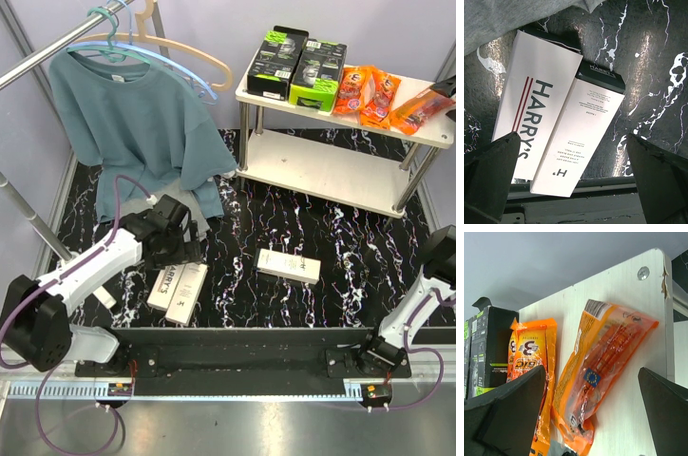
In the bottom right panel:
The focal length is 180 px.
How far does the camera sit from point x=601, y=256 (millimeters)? 419 mm
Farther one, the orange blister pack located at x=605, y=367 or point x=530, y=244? point x=530, y=244
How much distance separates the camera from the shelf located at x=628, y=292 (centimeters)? 16.6 cm
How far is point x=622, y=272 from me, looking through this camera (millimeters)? 173 mm
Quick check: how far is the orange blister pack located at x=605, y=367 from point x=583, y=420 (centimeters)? 5.8 cm
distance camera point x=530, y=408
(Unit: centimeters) 11.8 cm
